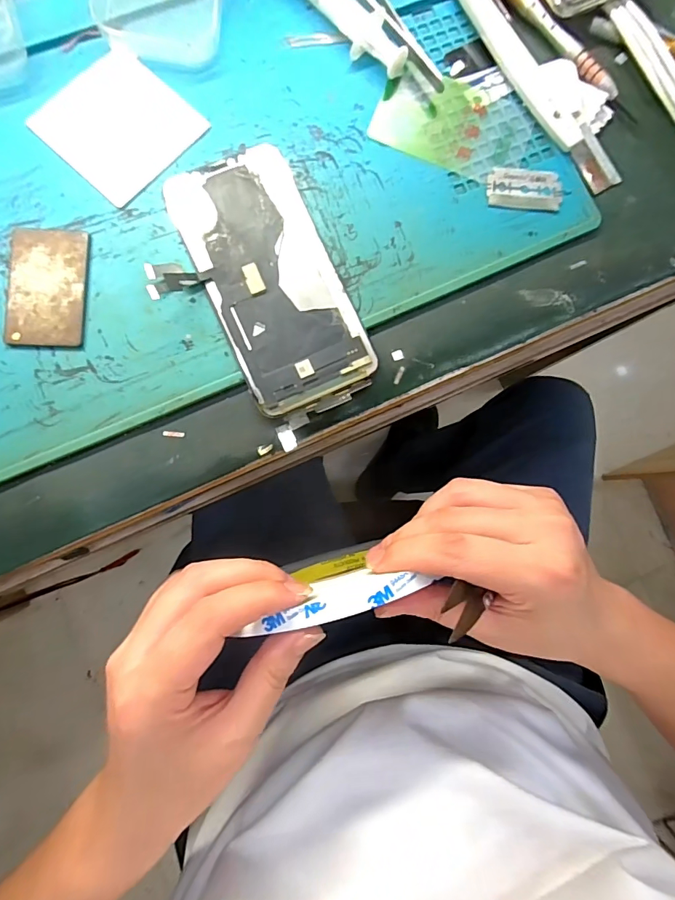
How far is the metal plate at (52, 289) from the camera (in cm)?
21.9
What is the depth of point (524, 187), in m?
0.24
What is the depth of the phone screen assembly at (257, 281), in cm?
22.6
